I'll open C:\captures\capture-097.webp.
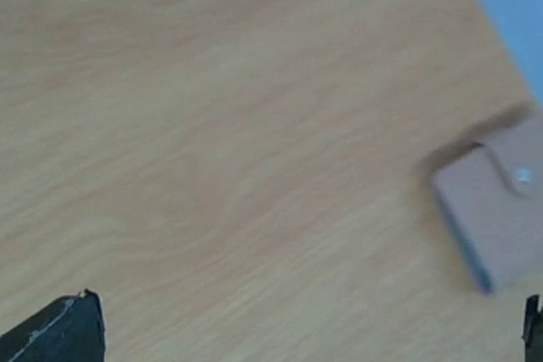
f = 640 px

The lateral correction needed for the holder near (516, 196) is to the right.
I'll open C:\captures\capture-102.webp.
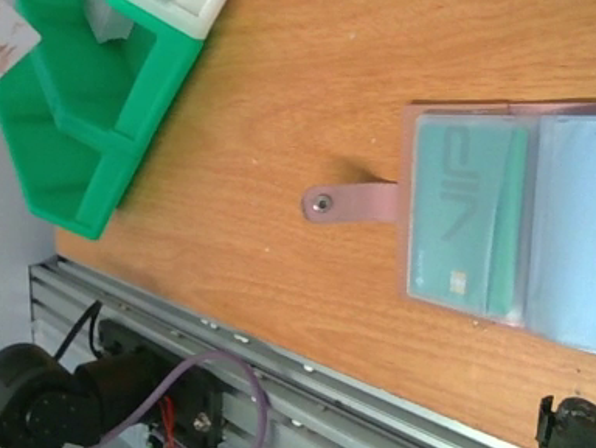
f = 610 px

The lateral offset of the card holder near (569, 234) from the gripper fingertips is 0.128 m to the right.
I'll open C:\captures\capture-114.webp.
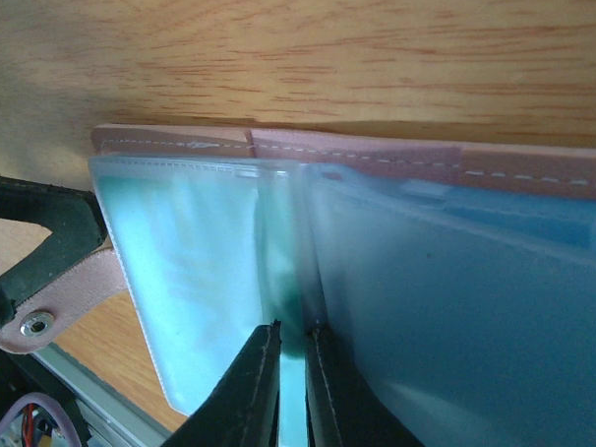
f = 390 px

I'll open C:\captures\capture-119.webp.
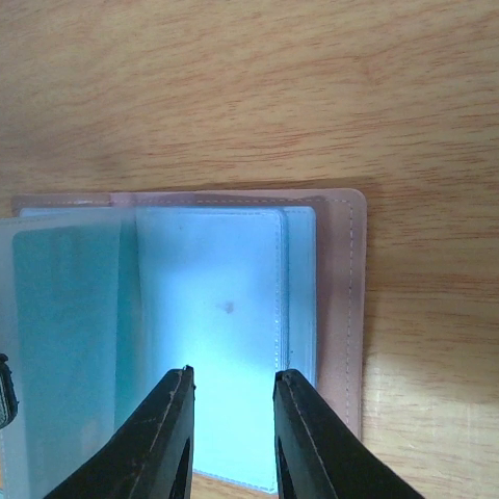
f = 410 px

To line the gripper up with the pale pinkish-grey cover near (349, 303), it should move 0.036 m to the right and 0.001 m up.
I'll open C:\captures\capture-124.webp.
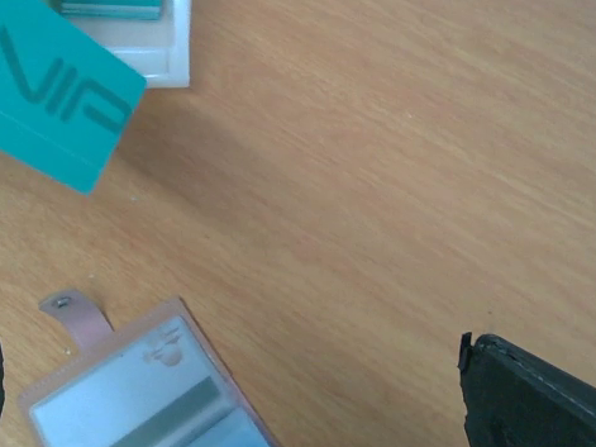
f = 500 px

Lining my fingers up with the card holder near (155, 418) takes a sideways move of 0.040 m to the left.
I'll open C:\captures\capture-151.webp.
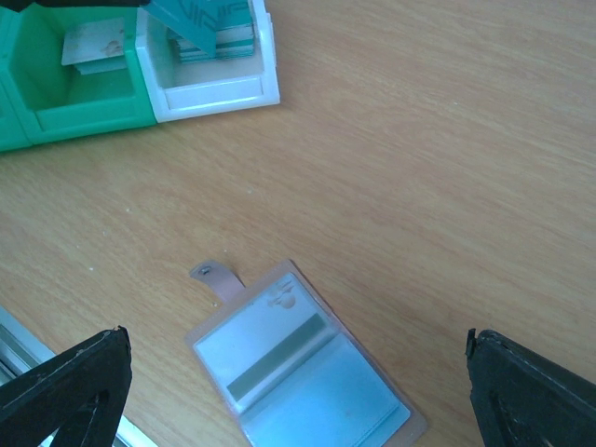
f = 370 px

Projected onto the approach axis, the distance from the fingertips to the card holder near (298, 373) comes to 0.118 m.
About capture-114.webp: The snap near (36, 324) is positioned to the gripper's left.
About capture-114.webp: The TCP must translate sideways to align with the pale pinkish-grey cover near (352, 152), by 0.010 m to the right.
